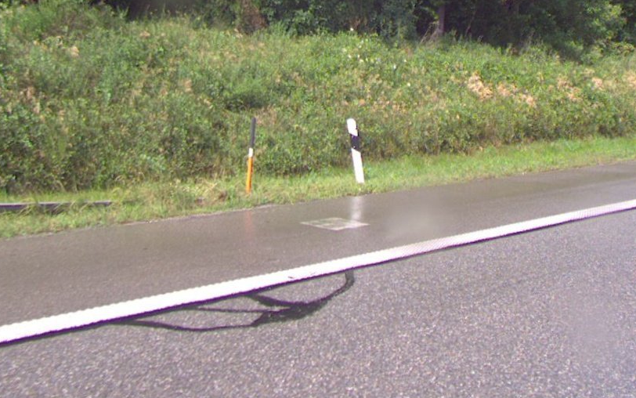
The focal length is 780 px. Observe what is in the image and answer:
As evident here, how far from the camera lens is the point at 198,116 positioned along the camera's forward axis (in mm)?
13635

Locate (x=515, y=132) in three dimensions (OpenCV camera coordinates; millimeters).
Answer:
(4891, -1607, 19743)

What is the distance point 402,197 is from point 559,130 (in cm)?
1182

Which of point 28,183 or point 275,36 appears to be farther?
point 275,36

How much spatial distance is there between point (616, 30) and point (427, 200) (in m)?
27.8

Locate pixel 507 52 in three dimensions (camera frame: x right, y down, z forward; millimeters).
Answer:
(6579, -4887, 27153)

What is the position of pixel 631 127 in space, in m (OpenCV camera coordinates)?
(9.38, -2.12, 24.05)

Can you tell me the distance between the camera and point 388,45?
21.2 m

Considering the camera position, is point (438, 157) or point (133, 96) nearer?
point (133, 96)

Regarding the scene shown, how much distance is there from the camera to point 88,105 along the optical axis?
1256cm

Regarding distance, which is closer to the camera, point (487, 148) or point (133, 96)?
point (133, 96)

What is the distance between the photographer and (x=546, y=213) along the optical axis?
9.55 metres

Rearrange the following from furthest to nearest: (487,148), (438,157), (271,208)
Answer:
(487,148)
(438,157)
(271,208)

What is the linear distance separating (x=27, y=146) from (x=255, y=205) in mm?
3672

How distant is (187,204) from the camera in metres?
9.43

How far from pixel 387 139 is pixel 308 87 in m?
1.96

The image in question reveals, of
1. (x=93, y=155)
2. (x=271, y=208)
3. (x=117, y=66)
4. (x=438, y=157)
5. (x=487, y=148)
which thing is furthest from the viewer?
(x=487, y=148)

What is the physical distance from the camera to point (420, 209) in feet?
31.4

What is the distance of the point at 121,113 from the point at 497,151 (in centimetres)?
939

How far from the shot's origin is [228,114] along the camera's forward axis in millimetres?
14297

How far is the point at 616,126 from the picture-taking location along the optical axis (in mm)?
23285

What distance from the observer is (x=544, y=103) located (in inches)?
824

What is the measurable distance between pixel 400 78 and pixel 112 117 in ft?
28.2
